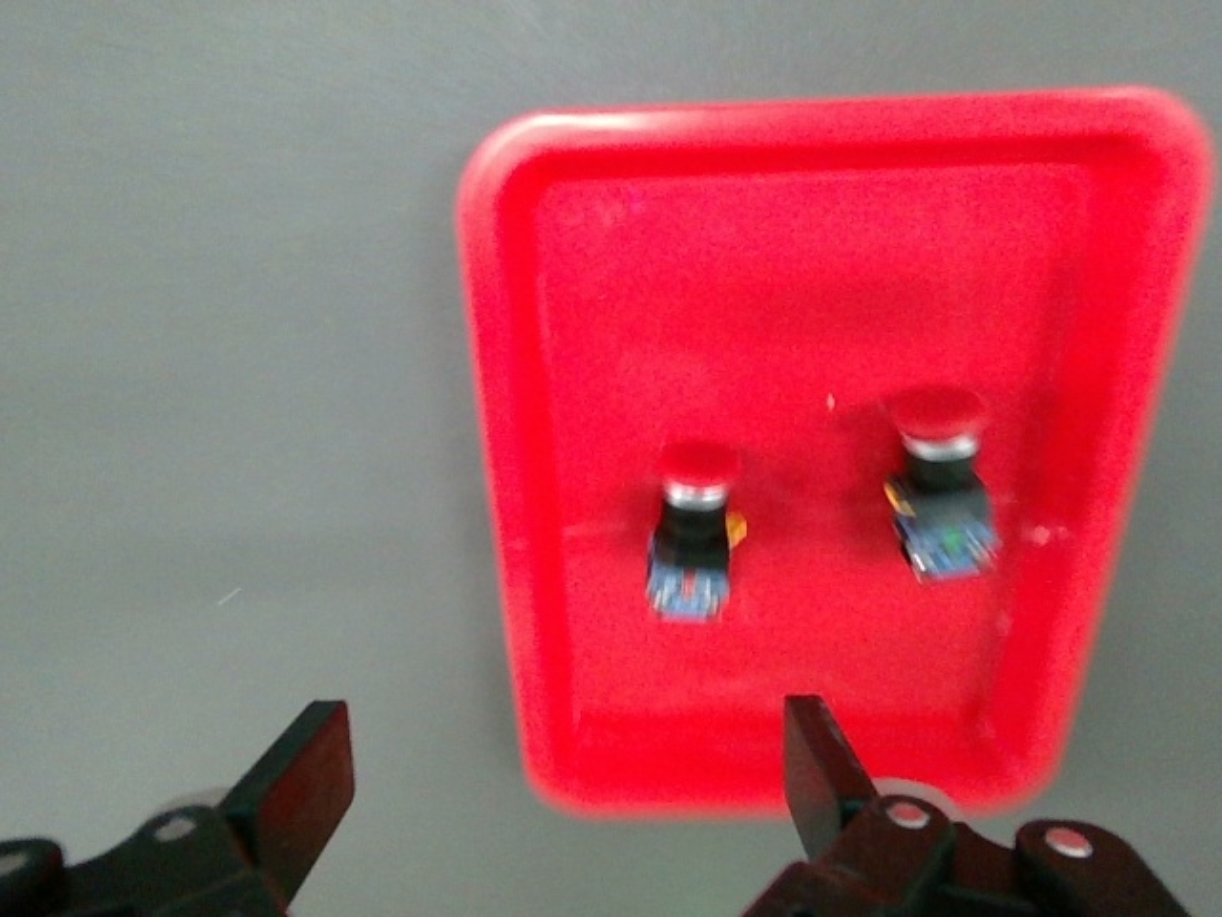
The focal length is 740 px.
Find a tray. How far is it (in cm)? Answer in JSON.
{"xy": [571, 381], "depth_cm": 32.2}
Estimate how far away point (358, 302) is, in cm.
31.3
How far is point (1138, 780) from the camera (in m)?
0.405
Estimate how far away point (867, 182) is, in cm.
28.6
